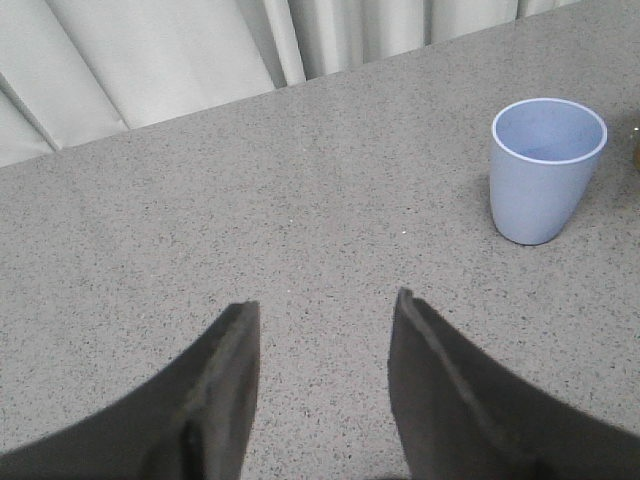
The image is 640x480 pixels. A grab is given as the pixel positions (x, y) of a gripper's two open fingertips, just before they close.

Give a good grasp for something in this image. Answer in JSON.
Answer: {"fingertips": [[480, 149], [607, 168]]}

